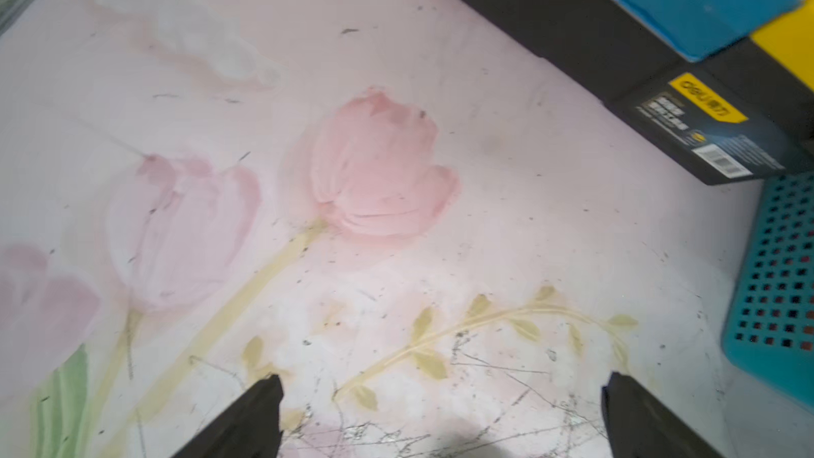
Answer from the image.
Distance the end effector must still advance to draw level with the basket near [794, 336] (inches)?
4.5 in
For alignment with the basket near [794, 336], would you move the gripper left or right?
Right
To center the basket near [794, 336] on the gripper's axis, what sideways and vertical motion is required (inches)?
9.8 in to the right, then 3.9 in down
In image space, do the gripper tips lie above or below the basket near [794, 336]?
Below
